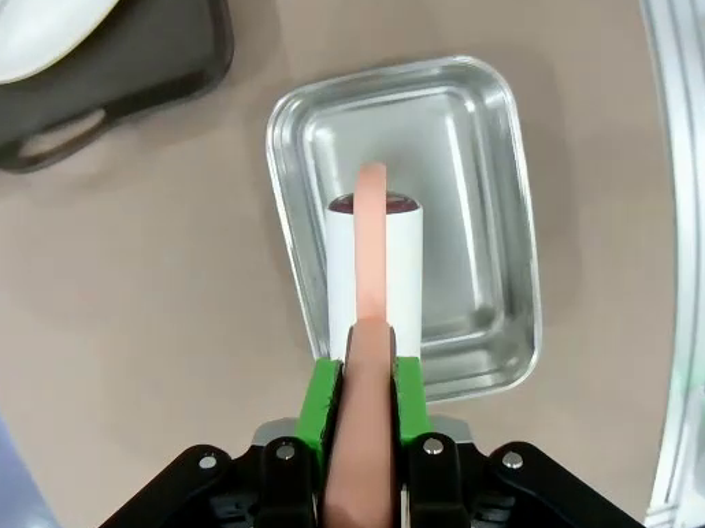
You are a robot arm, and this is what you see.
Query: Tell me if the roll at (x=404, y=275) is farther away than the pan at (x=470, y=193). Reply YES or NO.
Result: NO.
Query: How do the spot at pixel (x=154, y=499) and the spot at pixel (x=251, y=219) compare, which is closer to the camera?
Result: The spot at pixel (x=154, y=499).
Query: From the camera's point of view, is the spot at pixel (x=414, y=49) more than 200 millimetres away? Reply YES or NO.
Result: YES.
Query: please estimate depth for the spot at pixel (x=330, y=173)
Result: Approximately 300 millimetres.
